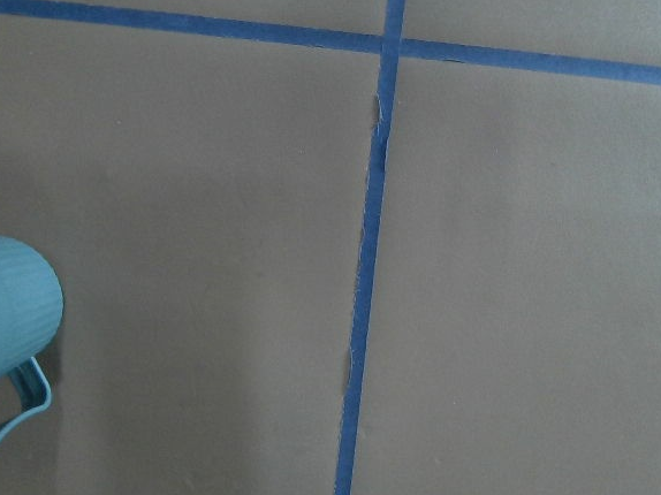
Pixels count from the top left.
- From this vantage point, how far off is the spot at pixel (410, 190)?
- 31.5 centimetres
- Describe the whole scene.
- A plain grey-brown surface is crossed by dark blue lines, one running down the picture and another running across near the top. A light blue cup with a handle lies partly in view at the left. The rest of the surface is empty.
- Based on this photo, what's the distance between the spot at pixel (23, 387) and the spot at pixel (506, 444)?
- 29.0 centimetres
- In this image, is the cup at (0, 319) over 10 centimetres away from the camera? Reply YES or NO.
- YES
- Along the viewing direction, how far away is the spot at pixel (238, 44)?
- 30.6 centimetres
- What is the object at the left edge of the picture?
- It is a light blue cup with a handle, partly cut off by the edge of the picture.
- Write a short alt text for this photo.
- A light blue cup at the left edge of a grey-brown surface marked with crossing blue lines.
